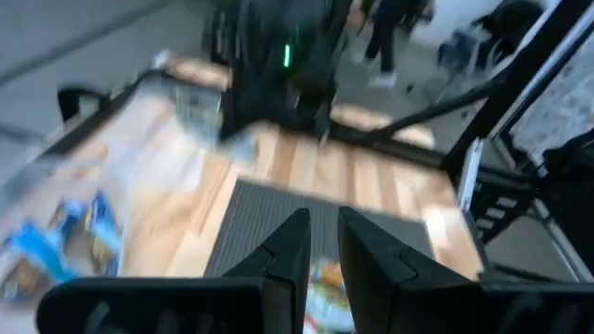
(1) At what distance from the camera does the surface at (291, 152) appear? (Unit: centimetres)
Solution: I'd estimate 62.9 cm.
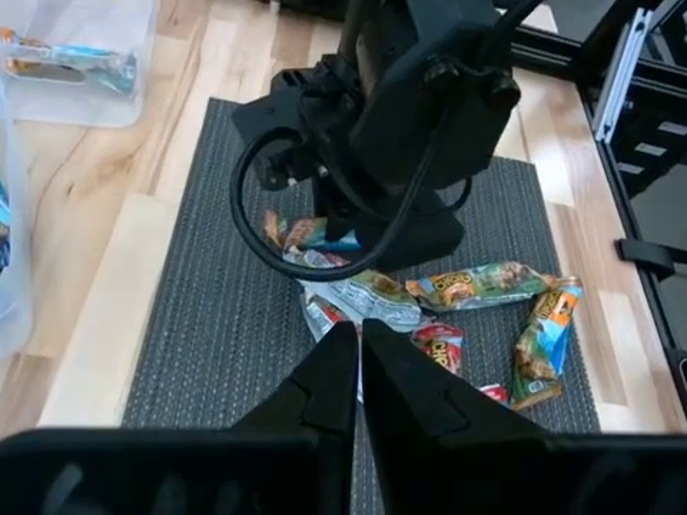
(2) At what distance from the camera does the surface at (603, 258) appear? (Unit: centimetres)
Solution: I'd estimate 47.9 cm.
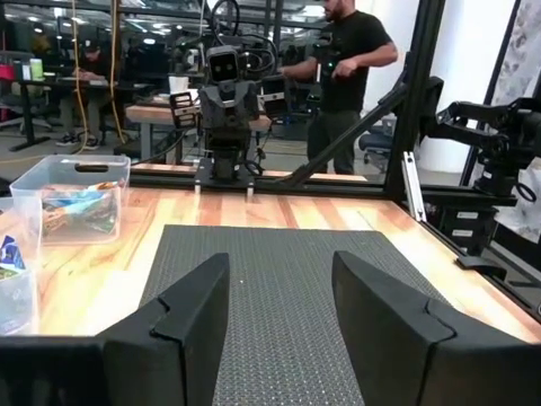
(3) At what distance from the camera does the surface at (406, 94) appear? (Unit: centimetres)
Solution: I'd estimate 72.4 cm.
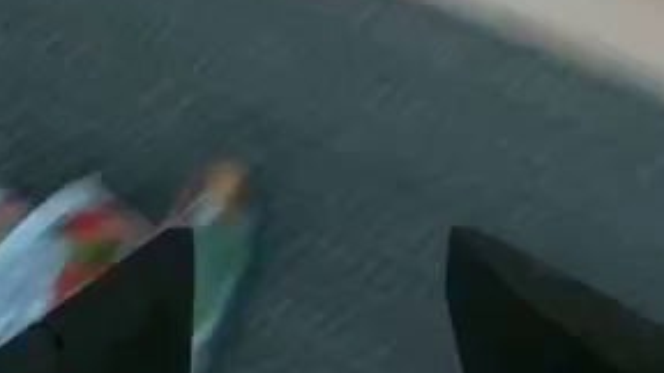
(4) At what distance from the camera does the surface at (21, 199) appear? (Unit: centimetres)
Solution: I'd estimate 25.0 cm.
